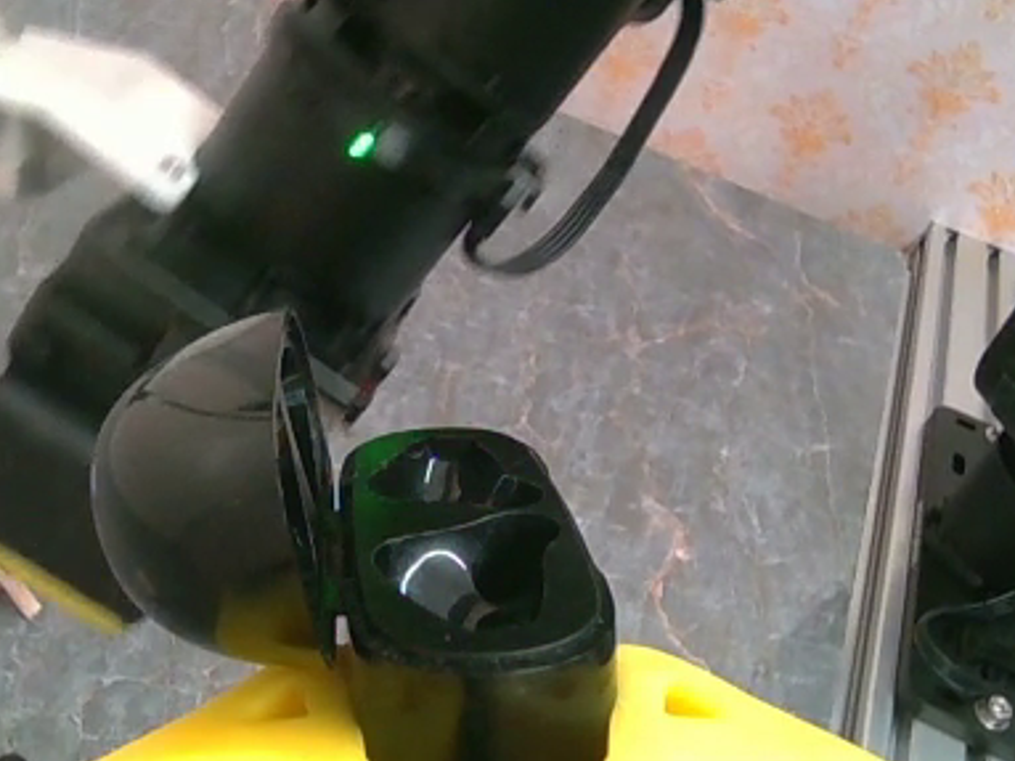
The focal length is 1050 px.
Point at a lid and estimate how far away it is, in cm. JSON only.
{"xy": [213, 483], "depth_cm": 6.9}
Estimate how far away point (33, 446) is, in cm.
19.9
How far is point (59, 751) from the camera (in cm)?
33.0
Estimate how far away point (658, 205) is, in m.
0.66
